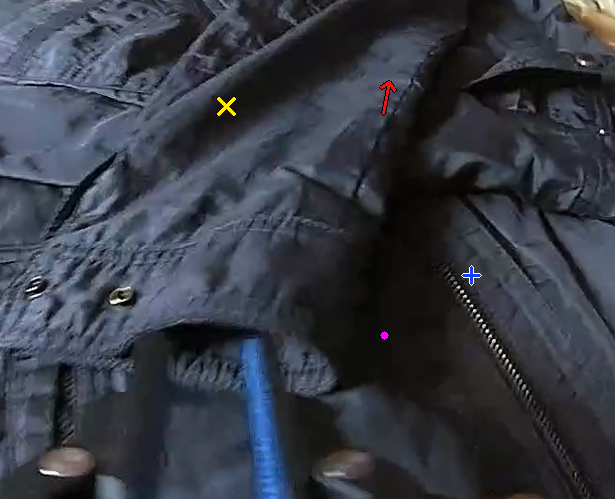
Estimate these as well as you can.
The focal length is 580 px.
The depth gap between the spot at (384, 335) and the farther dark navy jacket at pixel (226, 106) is 5.7 centimetres.
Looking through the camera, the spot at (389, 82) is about 27.8 centimetres away.
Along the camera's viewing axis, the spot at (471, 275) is 21.4 centimetres out.
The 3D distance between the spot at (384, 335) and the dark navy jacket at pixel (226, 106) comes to 12.7 centimetres.
